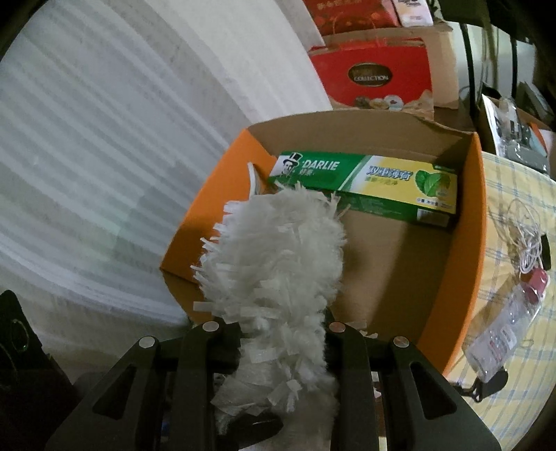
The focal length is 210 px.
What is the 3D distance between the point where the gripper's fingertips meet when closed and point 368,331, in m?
0.117

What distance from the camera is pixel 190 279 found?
0.862ft

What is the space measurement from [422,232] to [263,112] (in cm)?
29.2

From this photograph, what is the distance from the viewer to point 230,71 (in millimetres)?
244

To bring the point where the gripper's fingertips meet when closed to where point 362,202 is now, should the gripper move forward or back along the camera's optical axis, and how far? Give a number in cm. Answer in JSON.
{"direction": "forward", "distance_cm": 8.1}

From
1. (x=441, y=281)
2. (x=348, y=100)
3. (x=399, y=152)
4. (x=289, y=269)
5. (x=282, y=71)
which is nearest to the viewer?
(x=289, y=269)

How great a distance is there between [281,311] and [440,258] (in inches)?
7.11

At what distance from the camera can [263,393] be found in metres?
0.061

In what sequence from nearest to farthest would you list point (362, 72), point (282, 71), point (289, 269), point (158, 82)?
point (289, 269)
point (158, 82)
point (282, 71)
point (362, 72)

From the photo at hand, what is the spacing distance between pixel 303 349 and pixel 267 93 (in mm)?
368

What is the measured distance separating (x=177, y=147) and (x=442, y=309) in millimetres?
445

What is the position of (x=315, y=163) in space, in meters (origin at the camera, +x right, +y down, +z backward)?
(0.051, -0.081, -0.247)

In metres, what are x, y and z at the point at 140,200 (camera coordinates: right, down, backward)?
(-0.262, -0.061, -0.363)

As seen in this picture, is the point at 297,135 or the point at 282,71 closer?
the point at 297,135

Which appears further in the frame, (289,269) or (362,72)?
(362,72)

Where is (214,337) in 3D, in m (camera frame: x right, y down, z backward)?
(-0.023, 0.042, -0.075)

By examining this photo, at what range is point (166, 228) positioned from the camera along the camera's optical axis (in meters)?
0.429

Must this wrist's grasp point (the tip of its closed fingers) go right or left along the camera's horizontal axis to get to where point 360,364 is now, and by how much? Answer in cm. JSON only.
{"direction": "right", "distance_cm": 2.8}

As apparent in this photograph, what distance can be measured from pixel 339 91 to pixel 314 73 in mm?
137

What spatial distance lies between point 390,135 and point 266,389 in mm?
232

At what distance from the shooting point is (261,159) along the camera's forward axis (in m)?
0.308

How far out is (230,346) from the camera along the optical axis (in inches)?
2.97

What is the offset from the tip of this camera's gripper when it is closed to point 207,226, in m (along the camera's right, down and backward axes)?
(-0.086, -0.042, -0.141)

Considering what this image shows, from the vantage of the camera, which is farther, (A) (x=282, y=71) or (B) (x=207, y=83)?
(A) (x=282, y=71)

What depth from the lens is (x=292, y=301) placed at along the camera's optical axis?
87 mm

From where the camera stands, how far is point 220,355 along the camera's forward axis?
7.0cm

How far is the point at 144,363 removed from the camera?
52mm
